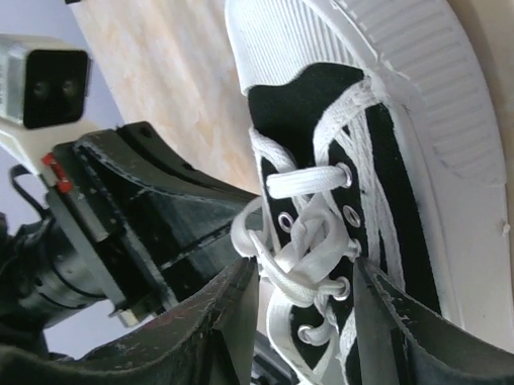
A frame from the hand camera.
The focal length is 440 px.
- To move the view from the tongue over to the sneaker, should the frame pan left or right?
= right
- With pixel x growing to the right, is the x of the sneaker minus the x of the tongue positive or negative?
= positive
